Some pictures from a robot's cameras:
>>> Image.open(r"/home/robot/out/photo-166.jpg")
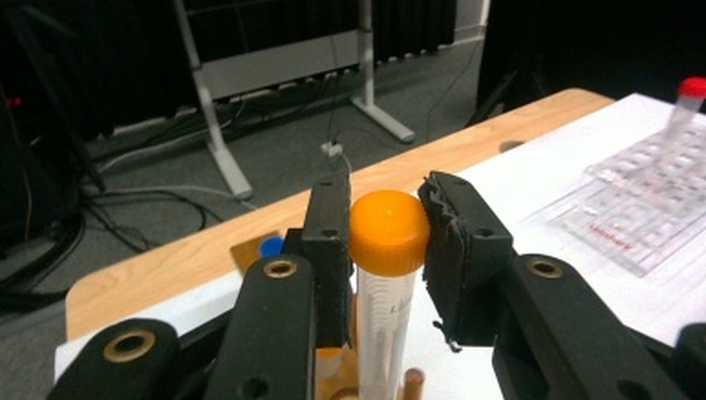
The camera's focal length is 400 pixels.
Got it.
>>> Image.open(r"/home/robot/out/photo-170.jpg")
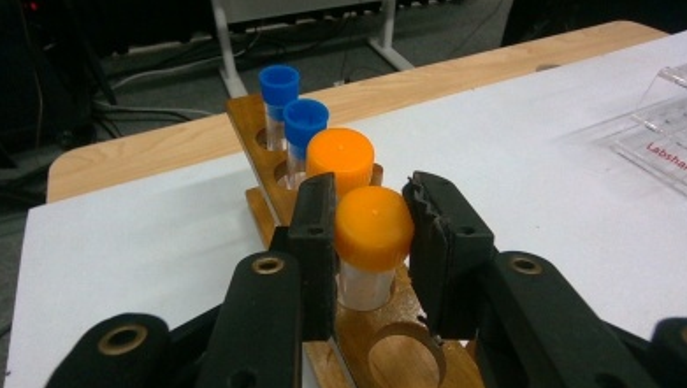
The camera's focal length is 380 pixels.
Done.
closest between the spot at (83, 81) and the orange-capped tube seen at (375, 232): The orange-capped tube seen at (375, 232).
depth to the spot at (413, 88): 0.437 m.
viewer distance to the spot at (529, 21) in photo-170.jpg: 1.426 m.
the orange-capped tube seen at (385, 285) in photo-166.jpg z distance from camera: 0.093 m.
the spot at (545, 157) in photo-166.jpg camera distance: 0.493 m.
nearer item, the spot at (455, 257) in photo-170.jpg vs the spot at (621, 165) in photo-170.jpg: The spot at (455, 257) in photo-170.jpg.
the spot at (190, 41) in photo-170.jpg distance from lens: 1.918 m.
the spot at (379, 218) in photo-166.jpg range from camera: 0.088 m.
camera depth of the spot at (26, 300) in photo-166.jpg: 1.080 m.
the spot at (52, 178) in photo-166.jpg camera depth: 1.206 m.
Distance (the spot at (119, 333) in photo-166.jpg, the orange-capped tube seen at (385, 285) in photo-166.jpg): 0.054 m.
